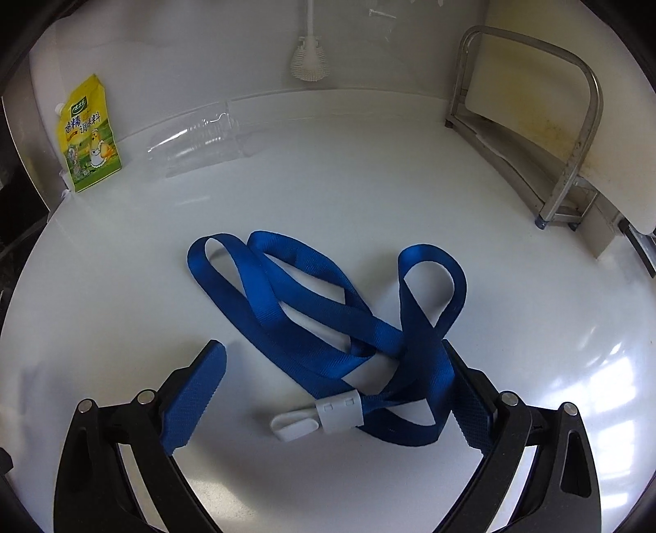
**Question:** Out of point (517, 175) and point (173, 242), which one is the farther away? Answer in JSON.
**Answer:** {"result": "point (517, 175)"}

**Question:** Any counter in view? Answer in JSON.
**Answer:** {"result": true}

**Question:** depth of point (290, 471)
Give it in mm. Roughly is fine. Answer in JSON.
**Answer:** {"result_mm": 84}

**Question:** Are the camera and the tangled blue lanyard at (328, 312) less than 80 millimetres apart? Answer in JSON.
**Answer:** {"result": false}

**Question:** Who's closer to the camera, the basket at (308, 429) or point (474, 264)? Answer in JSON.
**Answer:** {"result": null}

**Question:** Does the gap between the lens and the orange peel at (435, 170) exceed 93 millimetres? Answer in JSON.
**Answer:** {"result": null}

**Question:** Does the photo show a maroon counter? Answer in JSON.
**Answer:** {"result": false}

